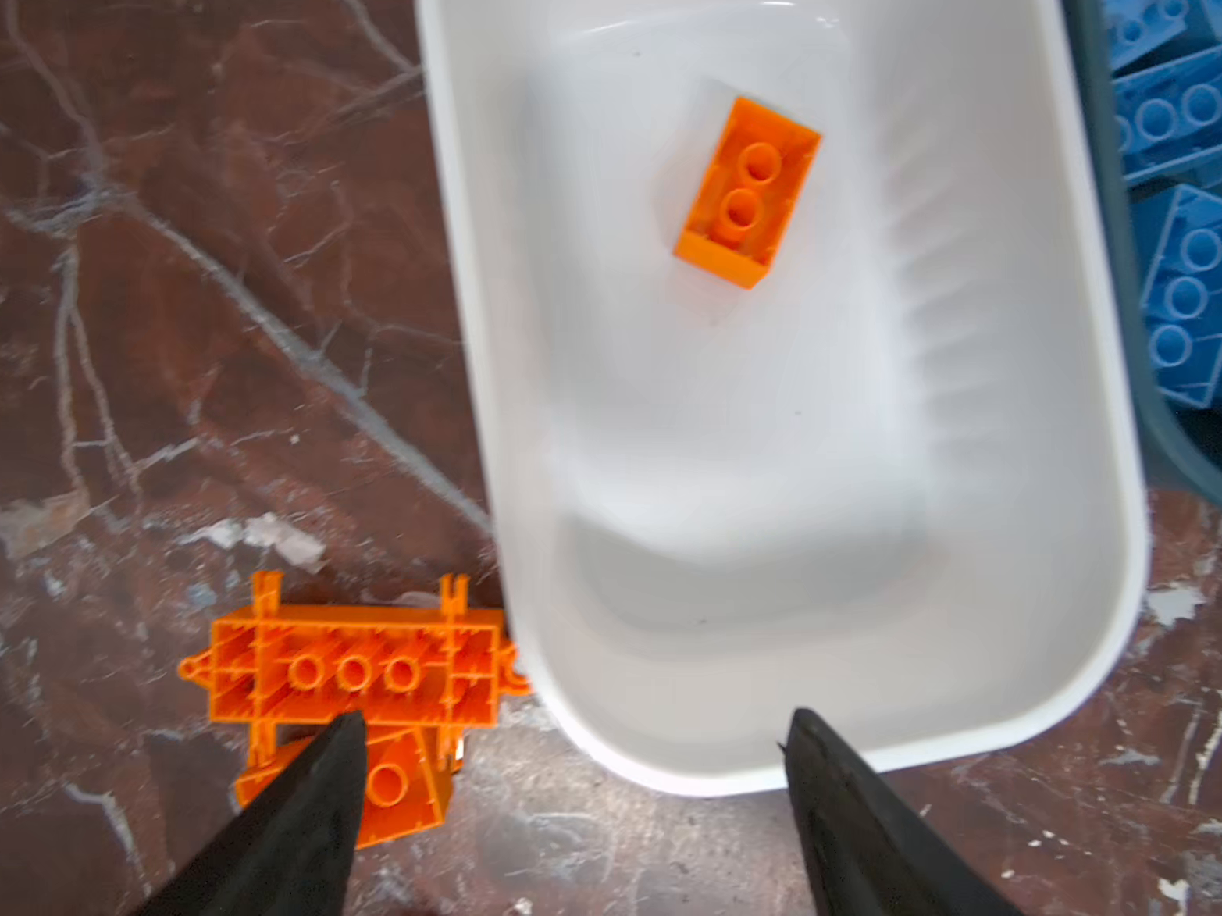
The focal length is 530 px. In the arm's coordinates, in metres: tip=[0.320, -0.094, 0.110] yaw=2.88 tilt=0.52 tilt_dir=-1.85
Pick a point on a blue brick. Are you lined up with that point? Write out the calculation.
Blue brick: pixel (1198, 237)
Spot straight below the gripper: (567, 666)
Gap right in the image ≈ 0.214 m
Gap up in the image ≈ 0.118 m
Image right, in the arm's axes = (cos(yaw), sin(yaw)) = (cos(2.88), sin(2.88)) = (-0.966, 0.259)
Image up, in the arm's axes = (-sin(yaw), cos(yaw)) = (-0.259, -0.966)
Move = gap right × image right + gap up × image up = 0.214 × (-0.966, 0.259) + 0.118 × (-0.259, -0.966) = (-0.237, -0.059) m
New position = tip + move = (0.320, -0.094) + (-0.237, -0.059) = (0.083, -0.153) m
Distance to move = √((-0.237)² + (-0.059)²) = 0.244 m
Lined up (within 0.02 m)? 0.244 ≥ 0.02, so no
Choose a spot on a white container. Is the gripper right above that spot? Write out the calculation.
White container: pixel (818, 488)
Spot straight below the gripper: (567, 666)
Gap right in the image ≈ 0.094 m
Gap up in the image ≈ 0.041 m
Image right, in the arm's axes = (cos(yaw), sin(yaw)) = (cos(2.88), sin(2.88)) = (-0.966, 0.259)
Image up, in the arm's axes = (-sin(yaw), cos(yaw)) = (-0.259, -0.966)
Move = gap right × image right + gap up × image up = 0.094 × (-0.966, 0.259) + 0.041 × (-0.259, -0.966) = (-0.101, -0.015) m
New position = tip + move = (0.320, -0.094) + (-0.101, -0.015) = (0.219, -0.109) m
Distance to move = √((-0.101)² + (-0.015)²) = 0.102 m
Lined up (within 0.02 m)? 0.102 ≥ 0.02, so no
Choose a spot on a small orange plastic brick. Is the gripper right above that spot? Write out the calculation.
Small orange plastic brick: pixel (766, 149)
Spot straight below the gripper: (567, 666)
Gap right in the image ≈ 0.067 m
Gap up in the image ≈ 0.146 m
Image right, in the arm's axes = (cos(yaw), sin(yaw)) = (cos(2.88), sin(2.88)) = (-0.966, 0.259)
Image up, in the arm's axes = (-sin(yaw), cos(yaw)) = (-0.259, -0.966)
Move = gap right × image right + gap up × image up = 0.067 × (-0.966, 0.259) + 0.146 × (-0.259, -0.966) = (-0.103, -0.124) m
New position = tip + move = (0.320, -0.094) + (-0.103, -0.124) = (0.217, -0.218) m
Distance to move = √((-0.103)² + (-0.124)²) = 0.161 m
Lined up (within 0.02 m)? 0.161 ≥ 0.02, so no
